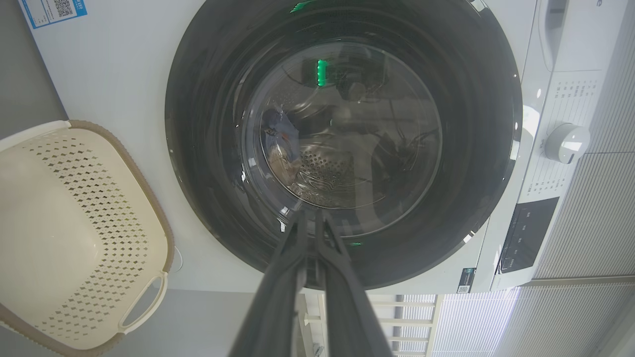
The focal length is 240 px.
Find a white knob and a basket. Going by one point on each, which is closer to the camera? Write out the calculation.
White knob: at (569, 138), depth ≈ 30.3 cm
Basket: at (87, 241), depth ≈ 41.0 cm
Compare the depths: 30.3 < 41.0
Closer to the camera: white knob
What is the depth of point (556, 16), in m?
0.26
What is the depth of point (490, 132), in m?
0.29
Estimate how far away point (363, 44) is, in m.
0.30
